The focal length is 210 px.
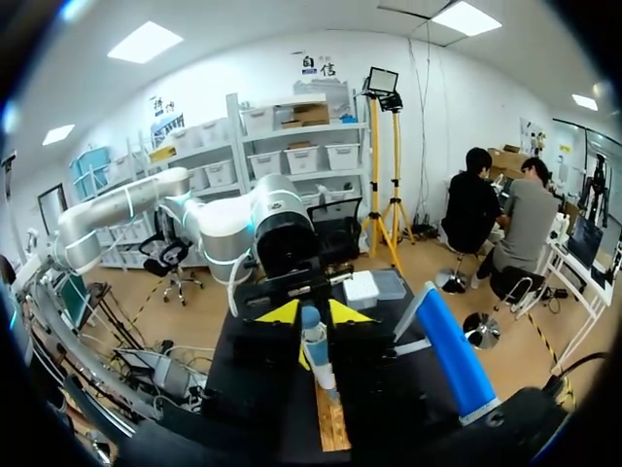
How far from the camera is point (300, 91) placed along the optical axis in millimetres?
1867

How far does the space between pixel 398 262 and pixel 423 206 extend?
934 millimetres

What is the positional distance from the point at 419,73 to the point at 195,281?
3.54 m

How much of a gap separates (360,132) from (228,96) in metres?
1.28

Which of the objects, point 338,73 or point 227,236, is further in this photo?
point 338,73

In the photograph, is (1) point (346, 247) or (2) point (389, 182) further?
(2) point (389, 182)

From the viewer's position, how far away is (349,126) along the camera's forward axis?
5.205ft

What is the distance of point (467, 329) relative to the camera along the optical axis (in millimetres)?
1102

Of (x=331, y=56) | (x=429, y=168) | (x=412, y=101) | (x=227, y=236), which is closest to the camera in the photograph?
(x=227, y=236)

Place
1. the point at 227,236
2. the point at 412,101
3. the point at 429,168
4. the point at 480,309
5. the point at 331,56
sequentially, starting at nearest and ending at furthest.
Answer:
the point at 227,236, the point at 480,309, the point at 331,56, the point at 412,101, the point at 429,168

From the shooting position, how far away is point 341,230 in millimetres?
1732

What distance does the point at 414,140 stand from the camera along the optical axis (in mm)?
2097

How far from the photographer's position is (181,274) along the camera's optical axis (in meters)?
2.12

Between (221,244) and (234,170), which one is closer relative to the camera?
(221,244)

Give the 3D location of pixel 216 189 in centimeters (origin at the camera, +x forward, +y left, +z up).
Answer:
(178.9, 95.0, 37.6)

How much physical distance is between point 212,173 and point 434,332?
1973mm

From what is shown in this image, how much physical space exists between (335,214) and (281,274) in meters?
1.36

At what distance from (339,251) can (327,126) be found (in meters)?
1.03

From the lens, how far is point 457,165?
222.1 cm

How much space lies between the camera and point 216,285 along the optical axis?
195.3 cm

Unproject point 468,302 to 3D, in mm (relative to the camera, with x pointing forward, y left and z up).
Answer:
(1357, -1366, -654)

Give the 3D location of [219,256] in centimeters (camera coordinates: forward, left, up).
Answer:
(35.4, 18.0, -5.2)

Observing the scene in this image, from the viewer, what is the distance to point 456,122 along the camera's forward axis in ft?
6.46
